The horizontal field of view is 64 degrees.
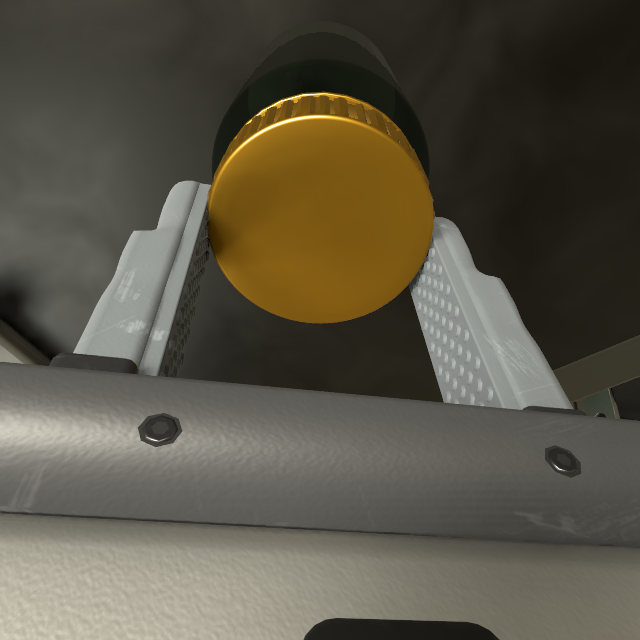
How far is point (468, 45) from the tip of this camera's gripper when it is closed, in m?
0.166

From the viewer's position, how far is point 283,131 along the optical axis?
119mm

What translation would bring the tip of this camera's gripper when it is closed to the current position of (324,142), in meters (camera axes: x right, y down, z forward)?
(0.003, -0.016, -0.030)

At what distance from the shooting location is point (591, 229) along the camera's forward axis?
0.303 meters

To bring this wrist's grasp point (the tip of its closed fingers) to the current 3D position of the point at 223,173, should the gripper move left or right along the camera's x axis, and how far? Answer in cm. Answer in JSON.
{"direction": "left", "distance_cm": 2.2}

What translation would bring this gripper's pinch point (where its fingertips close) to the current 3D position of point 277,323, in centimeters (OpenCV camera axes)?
(-2.8, 2.8, 20.3)

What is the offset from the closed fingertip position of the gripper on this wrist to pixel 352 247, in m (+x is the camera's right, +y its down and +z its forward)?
(0.010, 0.007, -0.014)

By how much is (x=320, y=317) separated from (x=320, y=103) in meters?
0.058

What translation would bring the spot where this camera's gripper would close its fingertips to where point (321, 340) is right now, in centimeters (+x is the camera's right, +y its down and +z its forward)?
(0.3, 4.0, 20.9)

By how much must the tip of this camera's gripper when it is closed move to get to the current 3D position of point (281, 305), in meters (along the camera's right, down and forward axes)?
(-0.010, 0.022, -0.003)

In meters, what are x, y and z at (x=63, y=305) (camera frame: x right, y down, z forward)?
(-0.176, -0.010, 0.355)

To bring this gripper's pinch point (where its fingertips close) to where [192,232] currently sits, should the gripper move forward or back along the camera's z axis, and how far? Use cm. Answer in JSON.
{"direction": "back", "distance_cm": 3.2}

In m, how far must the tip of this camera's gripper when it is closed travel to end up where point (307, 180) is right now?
0.026

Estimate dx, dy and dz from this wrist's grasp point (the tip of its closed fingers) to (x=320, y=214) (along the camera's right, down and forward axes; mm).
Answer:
(2, -1, -19)

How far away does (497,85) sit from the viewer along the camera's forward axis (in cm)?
26.2

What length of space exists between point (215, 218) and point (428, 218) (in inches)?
2.15

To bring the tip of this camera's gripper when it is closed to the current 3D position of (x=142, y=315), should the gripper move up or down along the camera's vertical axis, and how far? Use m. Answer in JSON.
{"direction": "down", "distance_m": 0.025}

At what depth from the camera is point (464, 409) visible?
2.78 inches

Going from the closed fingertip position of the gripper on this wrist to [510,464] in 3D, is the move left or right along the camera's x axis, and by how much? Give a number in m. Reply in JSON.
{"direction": "right", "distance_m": 0.025}

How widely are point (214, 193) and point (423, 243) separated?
0.055 m
